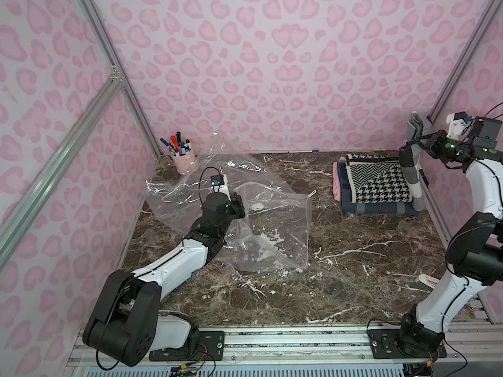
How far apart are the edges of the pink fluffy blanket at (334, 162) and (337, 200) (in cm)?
19.2
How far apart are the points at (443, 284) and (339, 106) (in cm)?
73.6
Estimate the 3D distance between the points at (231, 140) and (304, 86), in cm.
41.1
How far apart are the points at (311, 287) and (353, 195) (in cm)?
35.7
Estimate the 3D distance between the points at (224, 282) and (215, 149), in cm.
54.0
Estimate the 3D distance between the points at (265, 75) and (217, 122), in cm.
29.6
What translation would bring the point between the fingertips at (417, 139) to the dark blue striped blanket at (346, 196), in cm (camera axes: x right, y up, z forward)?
-19.2, -19.6, 14.4
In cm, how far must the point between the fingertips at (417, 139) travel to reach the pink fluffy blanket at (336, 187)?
33.5
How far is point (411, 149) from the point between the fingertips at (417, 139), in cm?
7.8
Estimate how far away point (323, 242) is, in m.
0.954
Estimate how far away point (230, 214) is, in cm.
76.7
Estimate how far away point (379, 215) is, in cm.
101.8
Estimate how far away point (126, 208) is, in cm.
103.3
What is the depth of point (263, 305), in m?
0.822
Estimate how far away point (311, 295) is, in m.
0.841
